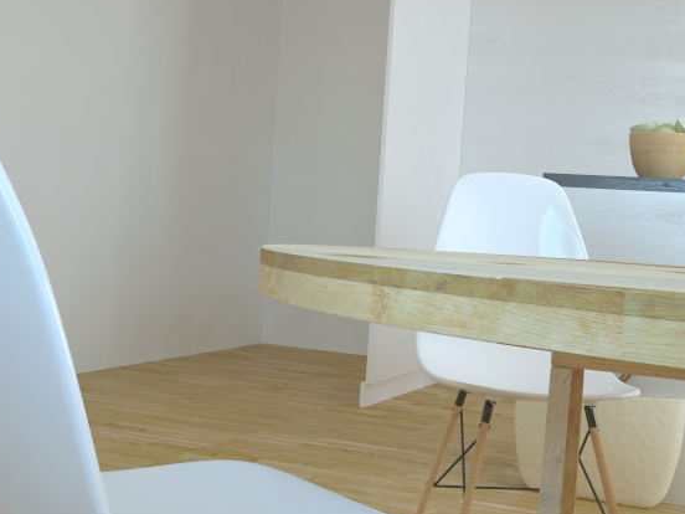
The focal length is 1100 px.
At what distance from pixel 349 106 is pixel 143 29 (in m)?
1.44

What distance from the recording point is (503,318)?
1101mm

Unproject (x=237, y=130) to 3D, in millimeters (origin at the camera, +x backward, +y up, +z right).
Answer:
(-6055, 690, -573)

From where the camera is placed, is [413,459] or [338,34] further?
[338,34]

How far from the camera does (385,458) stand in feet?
11.7

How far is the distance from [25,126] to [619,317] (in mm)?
3871

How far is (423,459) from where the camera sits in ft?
11.7

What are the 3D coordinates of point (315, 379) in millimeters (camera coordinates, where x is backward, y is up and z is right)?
(-5200, -579, -125)

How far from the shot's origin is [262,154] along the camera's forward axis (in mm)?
6327

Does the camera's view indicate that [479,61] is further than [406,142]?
Yes

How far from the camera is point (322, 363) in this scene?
5781 mm

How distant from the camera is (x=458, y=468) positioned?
3480mm

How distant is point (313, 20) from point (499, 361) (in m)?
4.27

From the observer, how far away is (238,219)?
614cm

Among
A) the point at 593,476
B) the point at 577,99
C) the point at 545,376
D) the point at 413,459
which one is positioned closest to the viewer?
the point at 545,376

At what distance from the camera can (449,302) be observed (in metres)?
1.15

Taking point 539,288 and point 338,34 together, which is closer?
point 539,288

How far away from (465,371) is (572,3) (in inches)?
127

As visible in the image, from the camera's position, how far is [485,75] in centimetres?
528

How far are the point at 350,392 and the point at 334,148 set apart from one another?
188cm

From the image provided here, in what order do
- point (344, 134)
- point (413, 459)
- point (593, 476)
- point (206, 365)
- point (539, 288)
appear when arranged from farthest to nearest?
1. point (344, 134)
2. point (206, 365)
3. point (413, 459)
4. point (593, 476)
5. point (539, 288)

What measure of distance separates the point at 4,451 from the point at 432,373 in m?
1.42

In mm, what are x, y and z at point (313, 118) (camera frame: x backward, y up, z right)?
(-6339, 795, -166)
